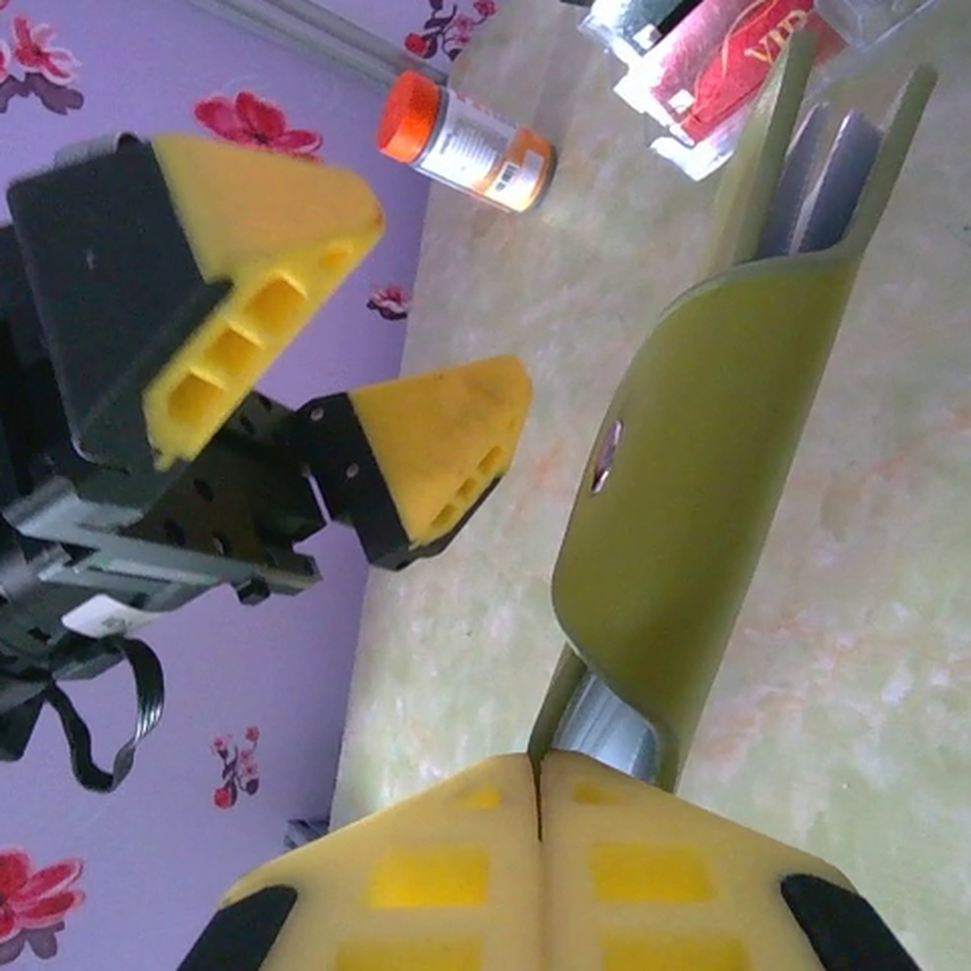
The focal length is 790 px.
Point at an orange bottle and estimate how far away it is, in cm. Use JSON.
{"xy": [452, 140], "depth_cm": 48.9}
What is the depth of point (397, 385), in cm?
25.7
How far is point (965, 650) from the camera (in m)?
0.24
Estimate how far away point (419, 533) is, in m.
0.25
